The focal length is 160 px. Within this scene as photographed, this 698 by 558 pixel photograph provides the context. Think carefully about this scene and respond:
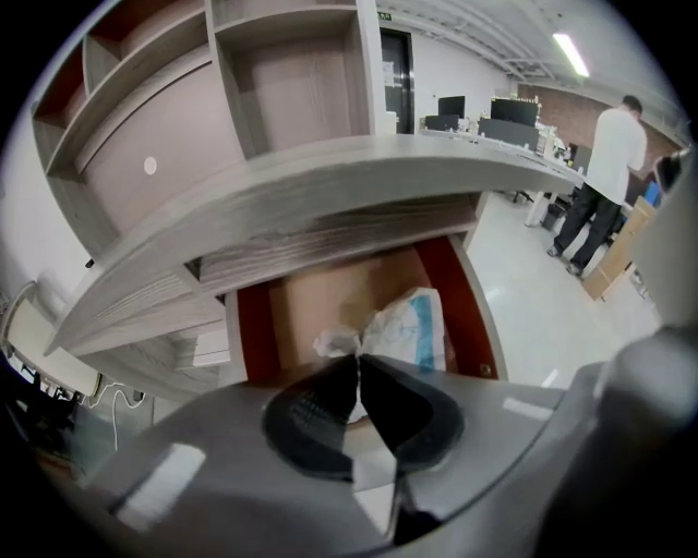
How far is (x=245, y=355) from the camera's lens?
0.306 feet

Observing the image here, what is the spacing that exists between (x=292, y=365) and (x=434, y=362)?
0.13 meters

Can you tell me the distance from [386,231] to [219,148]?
46.4cm

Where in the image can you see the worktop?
(327, 185)

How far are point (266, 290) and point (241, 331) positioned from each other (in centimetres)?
6.5

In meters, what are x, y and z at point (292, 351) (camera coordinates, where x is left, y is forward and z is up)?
(0.056, 0.144, -0.073)

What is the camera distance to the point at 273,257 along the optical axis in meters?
0.10

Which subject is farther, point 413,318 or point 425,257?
point 425,257

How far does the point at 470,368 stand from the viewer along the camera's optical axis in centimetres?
12.3

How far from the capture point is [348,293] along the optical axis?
162 mm

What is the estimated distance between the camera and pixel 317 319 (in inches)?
6.05

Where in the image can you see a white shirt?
[605, 154]

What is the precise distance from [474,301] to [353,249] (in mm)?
103

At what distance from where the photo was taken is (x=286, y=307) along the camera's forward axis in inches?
6.18

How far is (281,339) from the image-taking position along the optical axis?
14.8 cm

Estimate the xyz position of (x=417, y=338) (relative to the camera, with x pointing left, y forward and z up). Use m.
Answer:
(-0.052, 0.120, -0.049)

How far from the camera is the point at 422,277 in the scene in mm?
167

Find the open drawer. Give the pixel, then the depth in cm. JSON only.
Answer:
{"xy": [315, 301], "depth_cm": 15.9}

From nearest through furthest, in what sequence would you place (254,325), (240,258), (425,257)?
(240,258) < (254,325) < (425,257)

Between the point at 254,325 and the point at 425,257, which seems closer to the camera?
the point at 254,325
